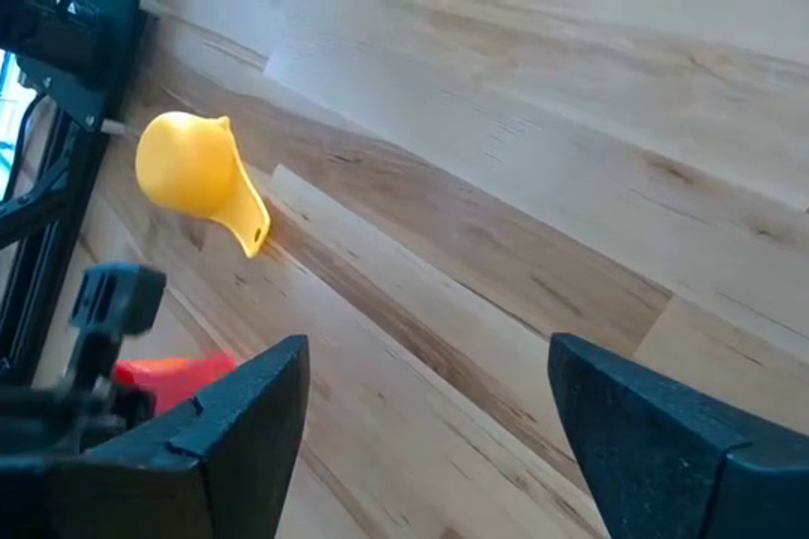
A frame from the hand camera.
Query: Distance and direction, both horizontal and vertical, from the gripper's aim to the yellow cup at (191,171)?
Result: 0.140 m to the left and 0.005 m up
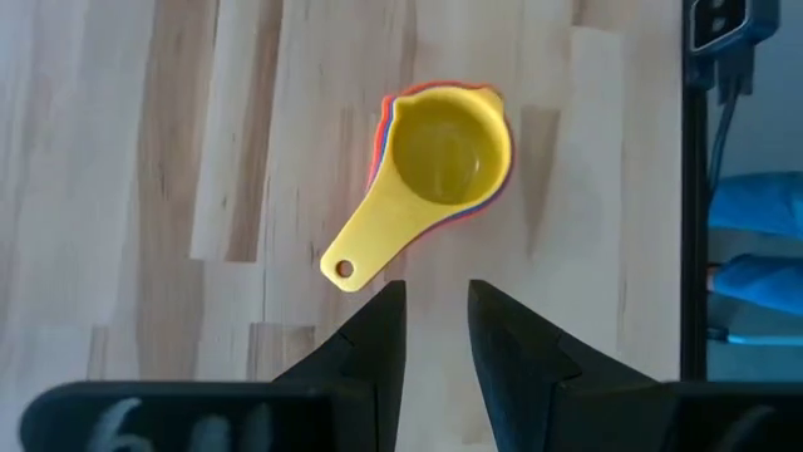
Query: Distance and direction, both horizontal and vertical, from the gripper's aim to the yellow measuring cup at (442,165)?
Result: 0.014 m to the right and 0.004 m up
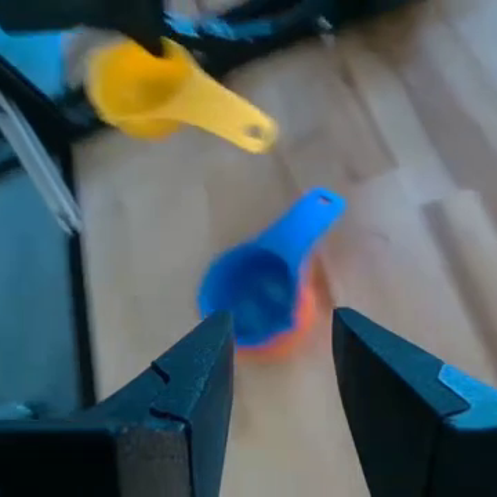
Query: Distance and direction, both horizontal and vertical, from the gripper's aim to the yellow measuring cup at (152,91)?
Result: 0.079 m to the left and 0.049 m up
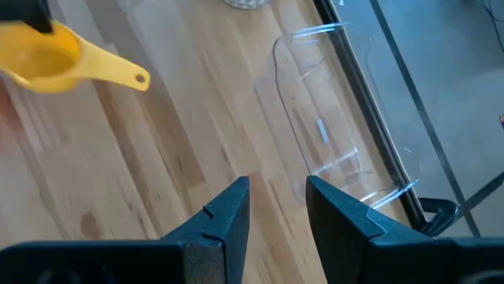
Query: Distance and direction, both horizontal and vertical, from the gripper's aim to the yellow measuring cup at (48,61)?
Result: 0.227 m to the left and 0.042 m up
